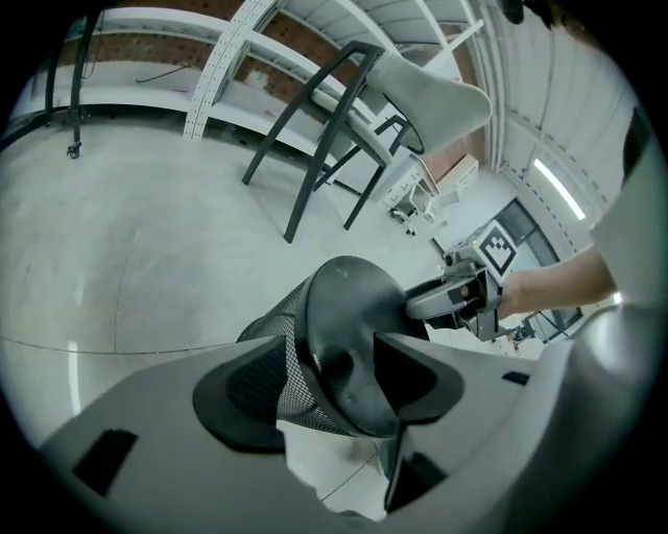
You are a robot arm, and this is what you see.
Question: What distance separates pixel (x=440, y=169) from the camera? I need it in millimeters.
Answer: 2497 mm.

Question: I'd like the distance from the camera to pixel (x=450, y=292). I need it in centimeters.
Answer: 16.4 cm.

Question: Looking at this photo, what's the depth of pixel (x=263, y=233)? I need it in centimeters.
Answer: 48.3 cm.

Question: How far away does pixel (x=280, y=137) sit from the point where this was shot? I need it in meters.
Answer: 0.763 m.

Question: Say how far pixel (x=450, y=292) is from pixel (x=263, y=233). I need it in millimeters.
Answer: 502 mm.

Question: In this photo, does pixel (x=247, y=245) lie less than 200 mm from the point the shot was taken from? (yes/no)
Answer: No.

